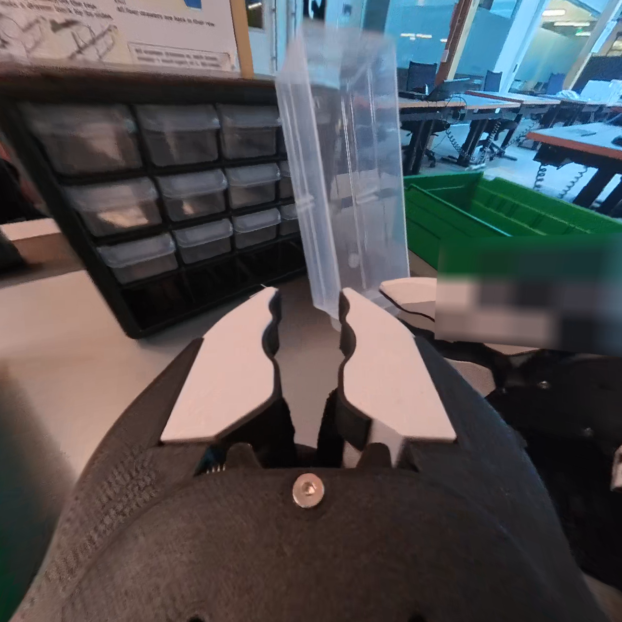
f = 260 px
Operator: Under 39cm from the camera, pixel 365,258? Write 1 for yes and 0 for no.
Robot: 1
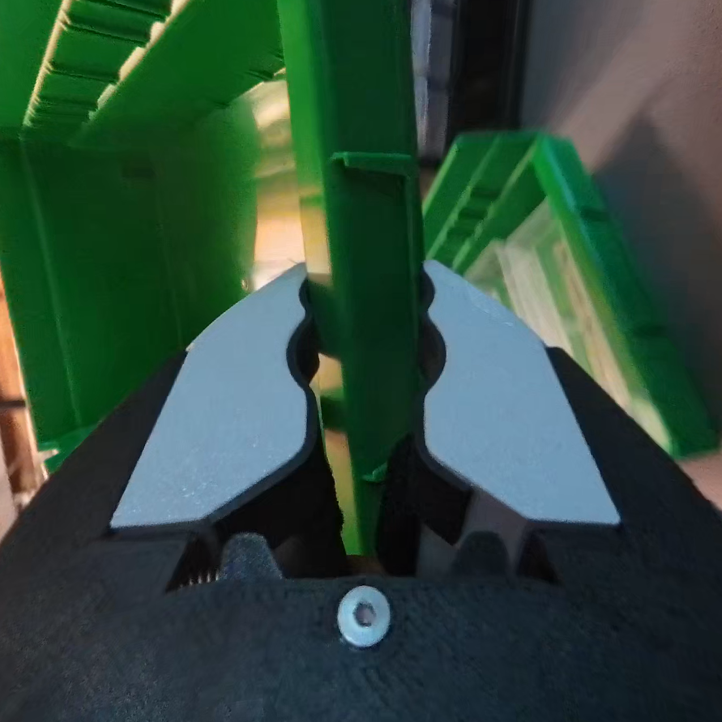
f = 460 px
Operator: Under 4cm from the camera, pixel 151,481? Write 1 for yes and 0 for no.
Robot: 0
